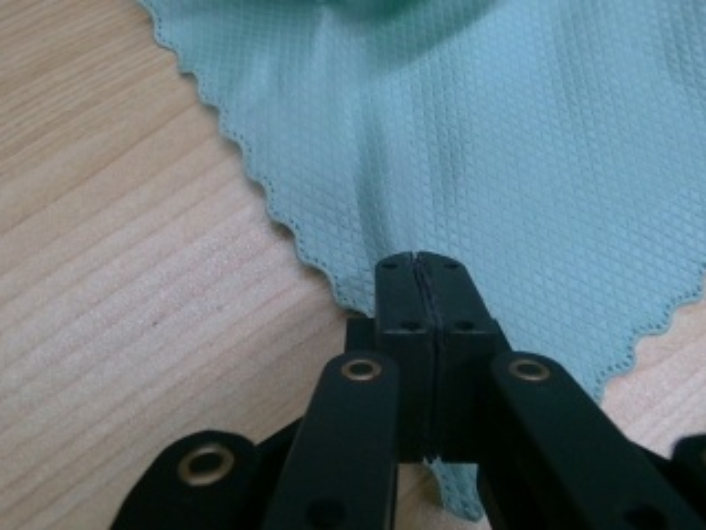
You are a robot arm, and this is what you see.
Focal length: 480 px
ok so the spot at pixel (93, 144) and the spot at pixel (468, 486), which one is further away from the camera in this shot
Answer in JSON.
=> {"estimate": "spot at pixel (93, 144)"}
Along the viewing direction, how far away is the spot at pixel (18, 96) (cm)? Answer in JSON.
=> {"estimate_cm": 13.5}
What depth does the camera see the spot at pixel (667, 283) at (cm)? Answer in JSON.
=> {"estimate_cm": 12.2}
